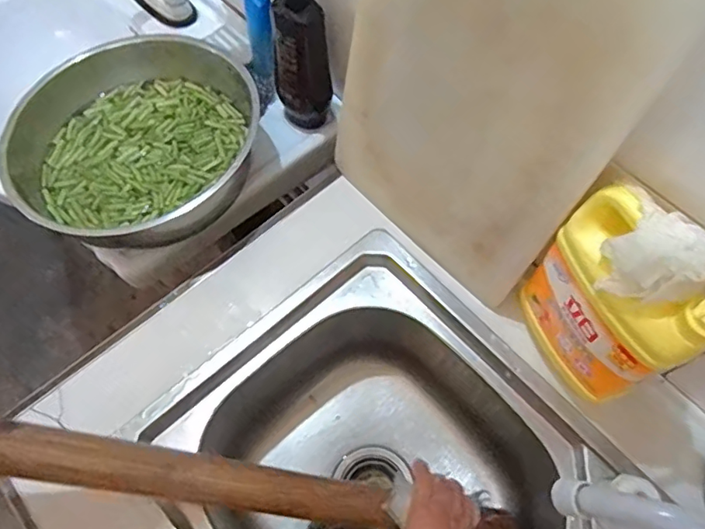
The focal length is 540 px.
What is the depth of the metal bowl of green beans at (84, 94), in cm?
67.9
